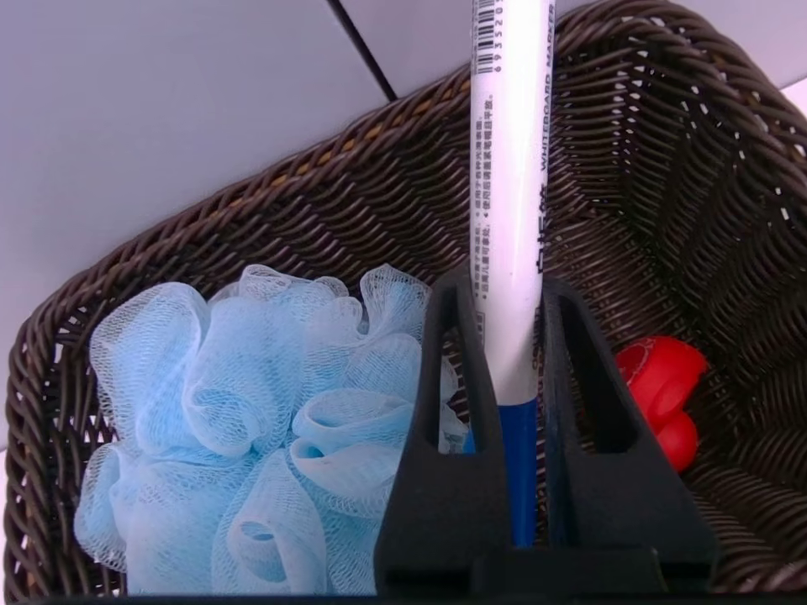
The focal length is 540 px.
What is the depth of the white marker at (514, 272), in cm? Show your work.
Physical span ≈ 1.4 cm
Endpoints: (470, 271), (542, 273)
Apparent span = √((542 - 470)² + (273 - 271)²) = 72 px
Depth = focal length × physical span / apparent span = 540 × 1.4 / 72 = 10.5 cm
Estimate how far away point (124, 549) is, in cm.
16.9
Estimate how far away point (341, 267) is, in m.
0.248
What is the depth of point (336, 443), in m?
0.160
